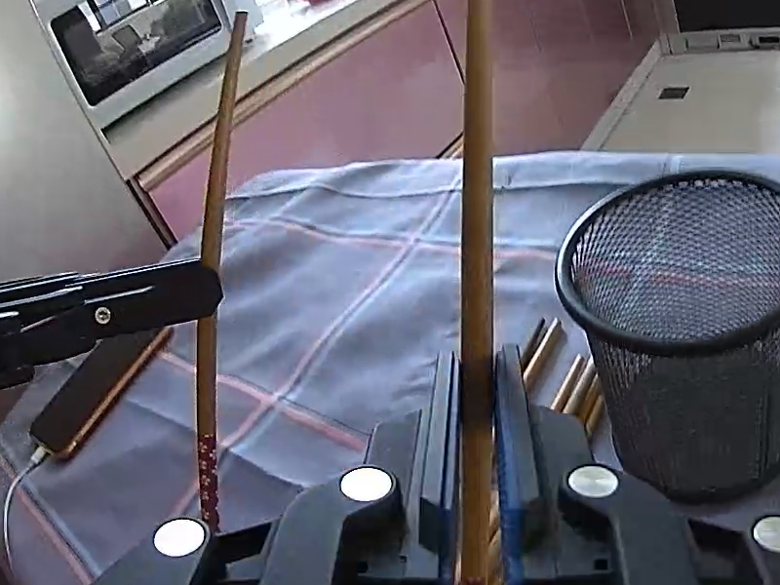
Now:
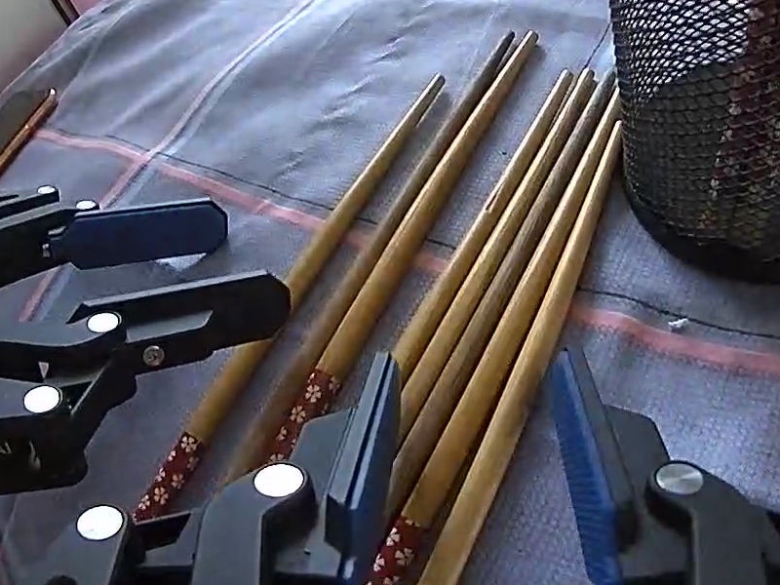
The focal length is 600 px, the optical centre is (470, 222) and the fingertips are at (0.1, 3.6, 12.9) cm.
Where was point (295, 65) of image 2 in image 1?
[384, 336]
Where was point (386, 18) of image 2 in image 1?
[449, 298]
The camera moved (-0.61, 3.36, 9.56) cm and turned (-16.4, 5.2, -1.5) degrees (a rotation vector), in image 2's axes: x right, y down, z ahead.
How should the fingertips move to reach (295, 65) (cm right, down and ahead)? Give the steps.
Same point in image 1: (384, 336)
Lens distortion: too large to triangulate
Depth by eye ≈ 24.8 cm
Right of the camera ≈ -7.6 cm
Down from the camera ≈ -6.9 cm
From the fingertips = (right, down, depth) − fingertips = (-7.6, -6.9, 24.8) − (0.1, 3.6, 12.9) = (-7.7, -10.5, 11.9) cm
Is that point where the fingertips would close? no
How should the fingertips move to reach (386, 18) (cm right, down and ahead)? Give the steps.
Same point in image 1: (449, 298)
Lens distortion: too large to triangulate
Depth by eye ≈ 25.2 cm
Right of the camera ≈ -3.7 cm
Down from the camera ≈ -9.0 cm
From the fingertips = (right, down, depth) − fingertips = (-3.7, -9.0, 25.2) − (0.1, 3.6, 12.9) = (-3.8, -12.6, 12.3) cm
Is that point where the fingertips would close? no
